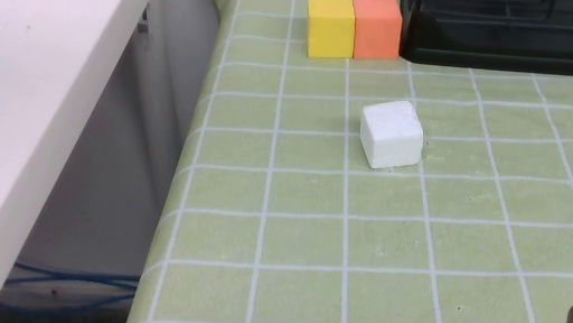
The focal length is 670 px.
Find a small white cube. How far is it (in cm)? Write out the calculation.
Pixel: (392, 134)
Edge pixels: (387, 103), (395, 166)
Size in the image = √((395 - 387)² + (166 - 103)²) = 64 px
Actual size ≈ 4.3 cm
Distance = focal length × actual size / size in the image = 670 × 4.3 / 64 = 45.0 cm
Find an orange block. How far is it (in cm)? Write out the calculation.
Pixel: (377, 26)
Edge pixels: (355, 28), (401, 28)
Size in the image = 401 - 355 = 46 px
Actual size ≈ 3.7 cm
Distance = focal length × actual size / size in the image = 670 × 3.7 / 46 = 53.9 cm
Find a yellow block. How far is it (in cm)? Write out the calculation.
Pixel: (330, 26)
Edge pixels: (308, 26), (355, 26)
Size in the image = 355 - 308 = 47 px
Actual size ≈ 3.7 cm
Distance = focal length × actual size / size in the image = 670 × 3.7 / 47 = 52.7 cm
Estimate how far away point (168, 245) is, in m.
0.390
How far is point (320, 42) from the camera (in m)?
0.541
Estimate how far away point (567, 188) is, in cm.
44.8
